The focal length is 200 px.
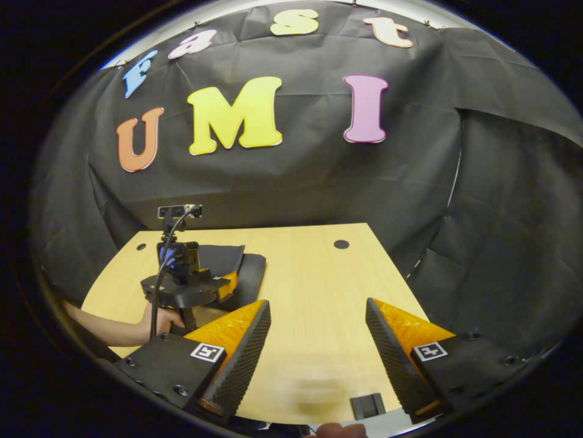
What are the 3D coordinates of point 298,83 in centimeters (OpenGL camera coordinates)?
(0.2, 53.1, -51.5)

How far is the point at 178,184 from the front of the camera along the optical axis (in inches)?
27.37

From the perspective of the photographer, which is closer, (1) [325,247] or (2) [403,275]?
(1) [325,247]

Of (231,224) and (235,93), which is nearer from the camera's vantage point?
(235,93)

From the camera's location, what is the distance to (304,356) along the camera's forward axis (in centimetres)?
29.4

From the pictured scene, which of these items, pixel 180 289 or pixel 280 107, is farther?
pixel 280 107

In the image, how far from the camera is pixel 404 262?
89.1 cm

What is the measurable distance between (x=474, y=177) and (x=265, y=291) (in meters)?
0.923

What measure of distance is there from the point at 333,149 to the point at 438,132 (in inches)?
18.36

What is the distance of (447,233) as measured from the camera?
0.702m

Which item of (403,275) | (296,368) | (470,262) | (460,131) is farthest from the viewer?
(403,275)

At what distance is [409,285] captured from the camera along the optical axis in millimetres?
944

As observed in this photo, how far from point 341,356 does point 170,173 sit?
0.882 metres

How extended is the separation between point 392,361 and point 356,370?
304 millimetres

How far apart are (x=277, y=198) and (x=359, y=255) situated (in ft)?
1.245

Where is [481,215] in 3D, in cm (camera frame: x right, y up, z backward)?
(77.2, 2.5, -50.7)

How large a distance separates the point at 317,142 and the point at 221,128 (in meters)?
0.348

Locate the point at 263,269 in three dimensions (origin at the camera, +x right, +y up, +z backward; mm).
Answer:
(-84, -167, -548)

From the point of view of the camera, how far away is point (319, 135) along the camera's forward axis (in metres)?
0.605

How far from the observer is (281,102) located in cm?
55.1

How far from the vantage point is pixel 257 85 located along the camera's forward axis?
1.699 feet

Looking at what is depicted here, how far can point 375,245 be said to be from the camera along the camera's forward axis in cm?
64.2

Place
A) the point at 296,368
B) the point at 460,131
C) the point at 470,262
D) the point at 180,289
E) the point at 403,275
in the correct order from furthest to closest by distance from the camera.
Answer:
the point at 403,275, the point at 470,262, the point at 460,131, the point at 296,368, the point at 180,289
